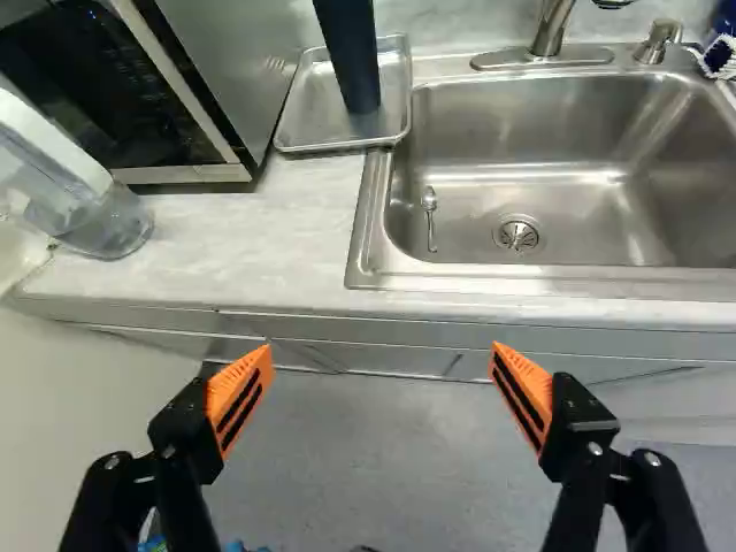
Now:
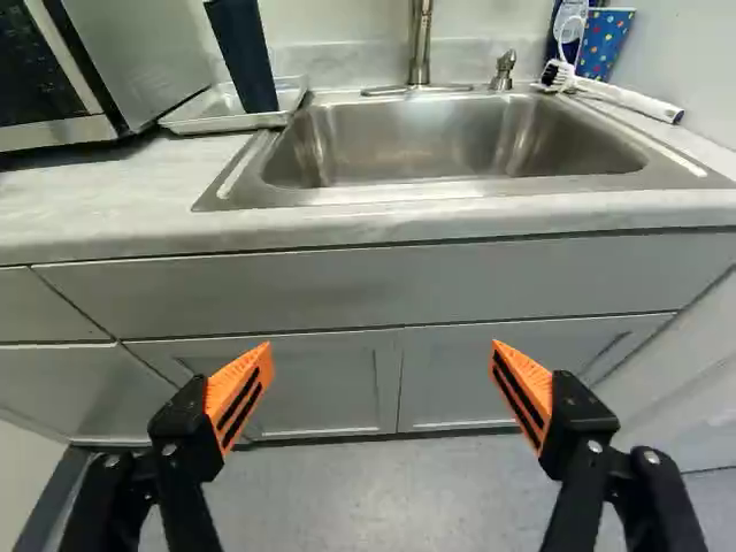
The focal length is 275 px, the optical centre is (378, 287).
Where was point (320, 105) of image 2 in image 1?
[424, 84]
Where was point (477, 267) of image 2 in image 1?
[582, 340]
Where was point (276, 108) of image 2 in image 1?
[379, 106]
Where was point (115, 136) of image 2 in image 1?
[249, 178]
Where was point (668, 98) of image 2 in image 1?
out of view
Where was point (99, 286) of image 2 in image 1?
[268, 322]
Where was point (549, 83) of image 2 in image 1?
[714, 67]
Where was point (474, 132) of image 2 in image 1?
[600, 114]
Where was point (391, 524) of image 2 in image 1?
[444, 440]
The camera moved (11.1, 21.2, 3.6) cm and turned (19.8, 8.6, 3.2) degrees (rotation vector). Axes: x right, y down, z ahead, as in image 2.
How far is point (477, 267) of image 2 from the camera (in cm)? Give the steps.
Match in image 1: (582, 340)
Lens distortion: small
Without the rotation = (582, 340) rotated by (-19.8, -8.6, -3.2) degrees = (549, 427)
Parallax in y = 427 − 267 = 160 px
Pixels from centre = 427 − 287 = 140 px
Depth = (focal length × move down − pixels from centre × move ahead) / parallax = (275 × 21.2 − 140 × 3.6) / 160 = (5830 − 504) / 160 = 5326 / 160 = 33.3 cm
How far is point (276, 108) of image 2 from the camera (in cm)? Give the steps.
Match in image 1: (379, 106)
Lens distortion: small
Without the rotation = (379, 106) rotated by (-19.8, -8.6, -3.2) degrees = (333, 221)
Parallax in y = 221 − 108 = 113 px
Pixels from centre = 221 − 287 = -66 px
Depth = (focal length × move down − pixels from centre × move ahead) / parallax = (275 × 21.2 − (-66) × 3.6) / 113 = (5830 − (-237.6)) / 113 = 6067.6 / 113 = 53.7 cm
